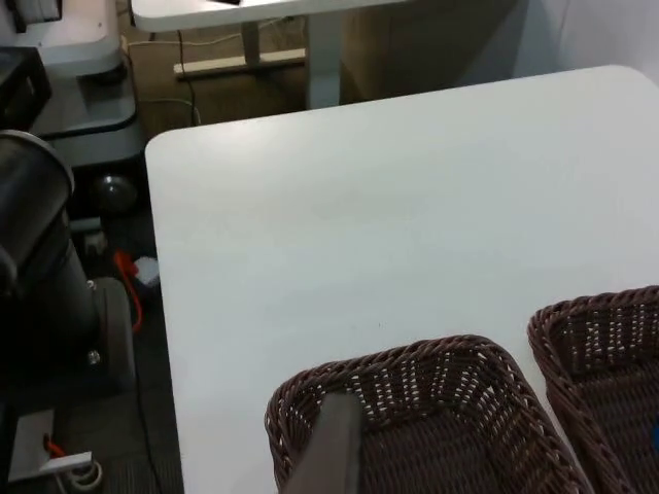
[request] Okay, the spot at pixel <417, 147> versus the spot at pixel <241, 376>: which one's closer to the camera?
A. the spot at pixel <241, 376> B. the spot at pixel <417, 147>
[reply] A. the spot at pixel <241, 376>
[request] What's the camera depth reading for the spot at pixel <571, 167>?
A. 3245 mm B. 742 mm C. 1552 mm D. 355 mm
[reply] B. 742 mm
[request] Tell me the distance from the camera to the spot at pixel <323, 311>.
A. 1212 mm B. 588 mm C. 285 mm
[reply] B. 588 mm
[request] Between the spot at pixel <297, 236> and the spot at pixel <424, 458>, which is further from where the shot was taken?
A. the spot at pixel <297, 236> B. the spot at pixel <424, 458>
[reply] A. the spot at pixel <297, 236>
